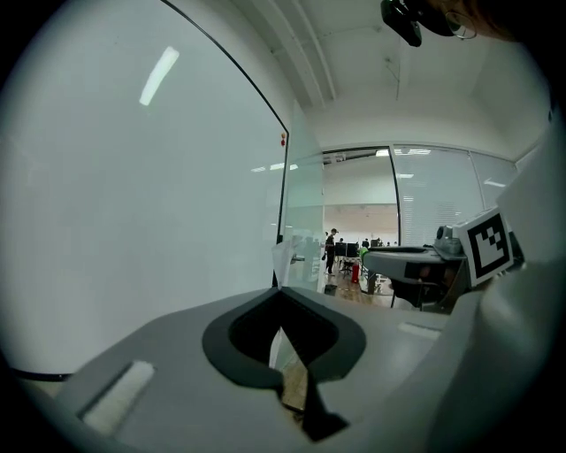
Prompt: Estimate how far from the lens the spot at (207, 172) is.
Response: 279 millimeters

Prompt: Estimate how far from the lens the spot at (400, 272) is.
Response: 122 millimeters

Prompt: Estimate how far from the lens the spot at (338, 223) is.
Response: 3486 millimeters

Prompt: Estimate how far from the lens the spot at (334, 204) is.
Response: 3273 millimeters

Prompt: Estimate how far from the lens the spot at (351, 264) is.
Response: 3818 millimeters

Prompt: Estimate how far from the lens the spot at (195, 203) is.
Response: 261 millimeters

